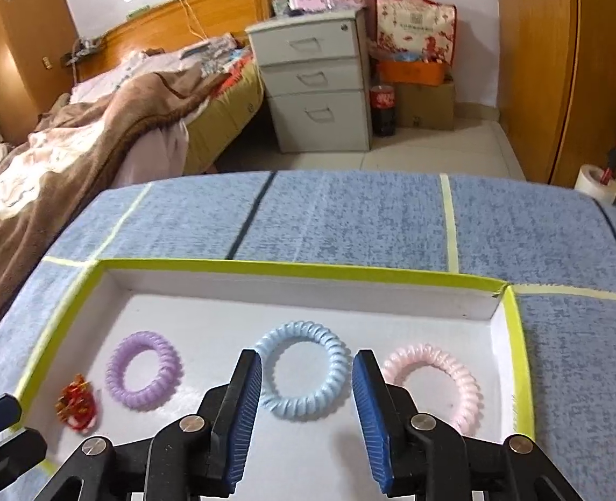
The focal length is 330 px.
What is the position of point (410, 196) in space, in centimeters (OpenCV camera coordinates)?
(8.1, -4.3, 25.2)

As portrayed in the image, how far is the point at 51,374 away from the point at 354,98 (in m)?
1.24

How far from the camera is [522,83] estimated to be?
913 millimetres

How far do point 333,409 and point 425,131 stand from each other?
1473 millimetres

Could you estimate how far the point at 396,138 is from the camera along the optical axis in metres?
1.36

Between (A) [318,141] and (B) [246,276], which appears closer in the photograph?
(B) [246,276]

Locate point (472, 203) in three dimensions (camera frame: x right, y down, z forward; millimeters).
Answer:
(128, -38, 236)

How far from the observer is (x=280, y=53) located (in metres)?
1.06

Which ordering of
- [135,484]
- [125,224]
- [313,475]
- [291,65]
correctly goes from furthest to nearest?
1. [291,65]
2. [125,224]
3. [313,475]
4. [135,484]

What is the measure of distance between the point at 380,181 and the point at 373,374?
0.20m

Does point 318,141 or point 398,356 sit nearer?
point 398,356

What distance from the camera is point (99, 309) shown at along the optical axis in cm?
21.7

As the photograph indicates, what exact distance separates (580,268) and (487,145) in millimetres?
1312

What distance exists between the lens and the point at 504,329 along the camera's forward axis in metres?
0.14

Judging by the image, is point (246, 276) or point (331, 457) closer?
point (331, 457)

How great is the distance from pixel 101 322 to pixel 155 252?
0.08m

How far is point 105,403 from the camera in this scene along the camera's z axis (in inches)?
6.50

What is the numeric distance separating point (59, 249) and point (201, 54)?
127.9cm

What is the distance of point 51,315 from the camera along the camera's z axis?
232mm

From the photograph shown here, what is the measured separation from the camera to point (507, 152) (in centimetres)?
119.6

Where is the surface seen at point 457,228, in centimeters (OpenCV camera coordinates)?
(10.6, -1.7, 22.0)

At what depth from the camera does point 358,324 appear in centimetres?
18.2

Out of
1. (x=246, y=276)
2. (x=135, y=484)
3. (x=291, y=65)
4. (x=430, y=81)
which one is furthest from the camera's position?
(x=430, y=81)
